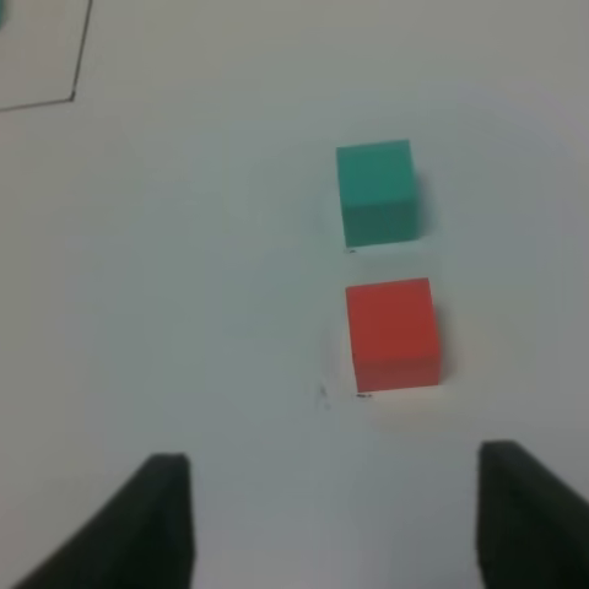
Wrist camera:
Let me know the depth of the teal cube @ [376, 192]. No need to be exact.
The teal cube @ [376, 192] sits about 38 centimetres away.
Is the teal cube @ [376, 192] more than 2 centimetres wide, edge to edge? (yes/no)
yes
